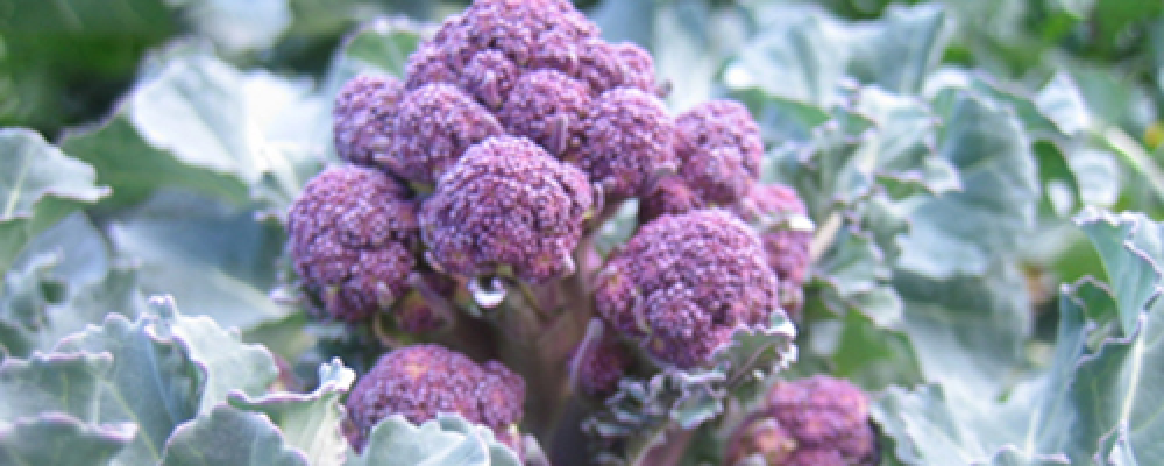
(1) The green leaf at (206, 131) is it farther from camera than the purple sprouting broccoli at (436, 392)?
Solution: Yes
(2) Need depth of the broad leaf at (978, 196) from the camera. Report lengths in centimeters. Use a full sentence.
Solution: The camera sees the broad leaf at (978, 196) at a depth of 38.2 centimeters.
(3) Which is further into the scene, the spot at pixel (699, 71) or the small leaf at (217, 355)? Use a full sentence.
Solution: Out of the spot at pixel (699, 71) and the small leaf at (217, 355), the one further from the camera is the spot at pixel (699, 71).
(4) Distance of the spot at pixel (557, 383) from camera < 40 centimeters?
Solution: Yes
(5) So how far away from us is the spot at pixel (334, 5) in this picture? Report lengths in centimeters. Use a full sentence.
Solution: Along the camera's viewing axis, the spot at pixel (334, 5) is 54.2 centimeters out.
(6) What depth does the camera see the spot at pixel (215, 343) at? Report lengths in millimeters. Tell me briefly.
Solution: The spot at pixel (215, 343) sits 282 millimeters from the camera.
